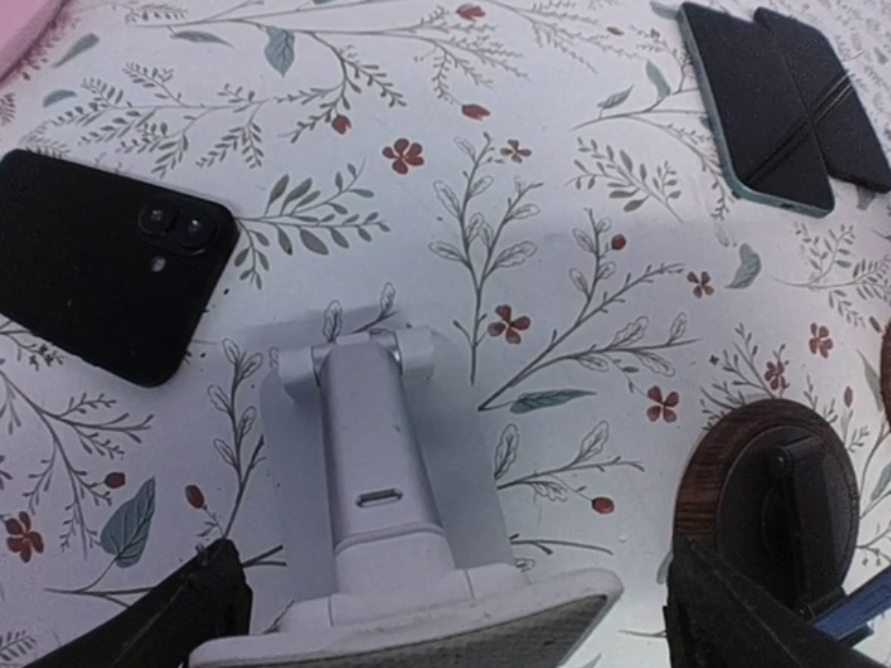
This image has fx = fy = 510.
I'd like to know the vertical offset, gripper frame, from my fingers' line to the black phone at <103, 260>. Up by 3.8 centimetres
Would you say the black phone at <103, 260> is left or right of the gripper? Left
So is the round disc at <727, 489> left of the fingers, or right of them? Right
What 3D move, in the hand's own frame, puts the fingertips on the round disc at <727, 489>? Right by 9.2 centimetres, down by 3.1 centimetres and forward by 4.9 centimetres
